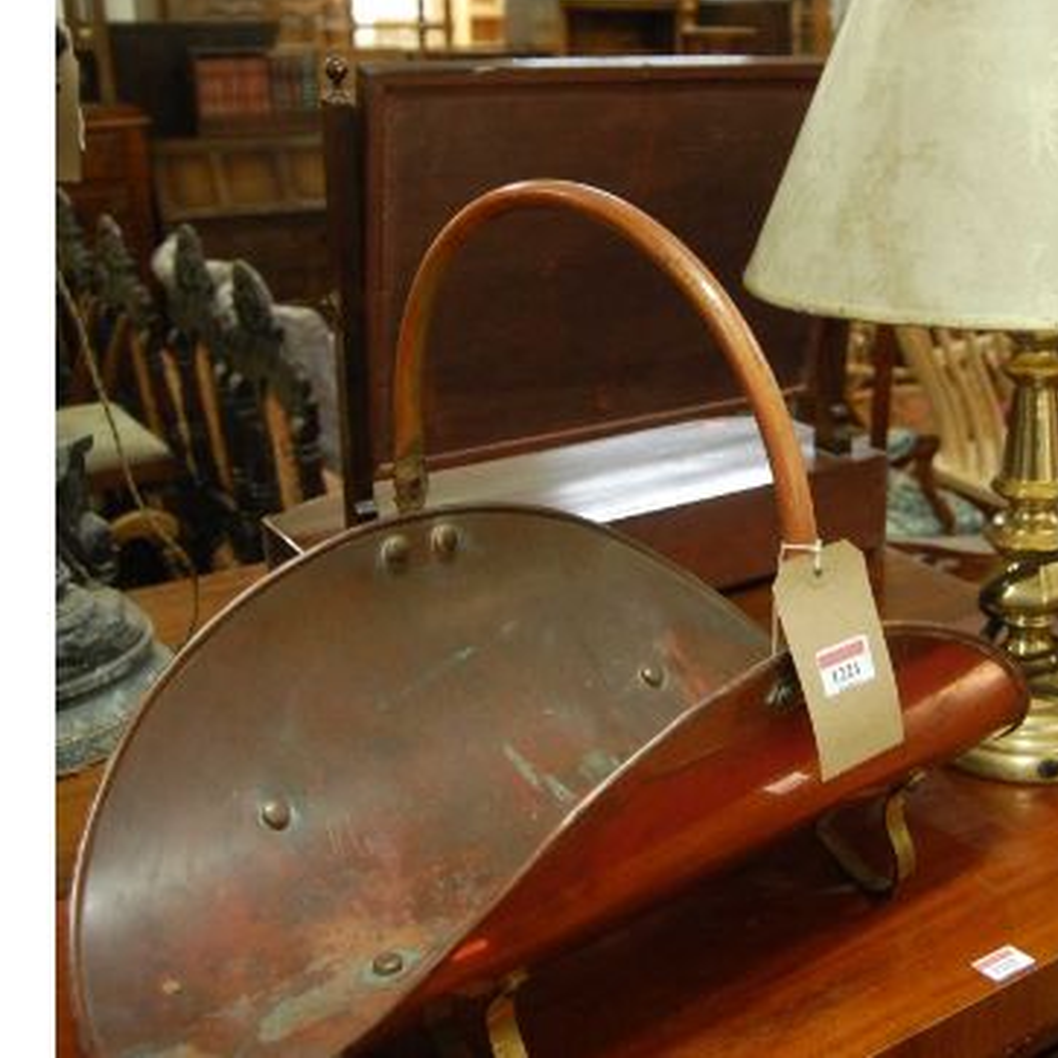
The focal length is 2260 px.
<question>What depth does the camera see the wooden handle on bucket at (x=660, y=257) at (feet)? Answer in JSON.</question>
<answer>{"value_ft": 5}</answer>
<question>Which is closer to the camera if you compare the wooden chair at (x=986, y=406) and the brass lamp base at (x=1044, y=596)? Answer in JSON.</question>
<answer>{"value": "brass lamp base"}</answer>
<question>Quick check: how far is the brass lamp base at (x=1044, y=596) from the wooden chair at (x=986, y=406) (feet)? Answer in JSON.</question>
<answer>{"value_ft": 7}</answer>
<question>0.7 feet of clearance, enough for the dark wooden panel at (x=569, y=275)? Answer in JSON.</question>
<answer>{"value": false}</answer>
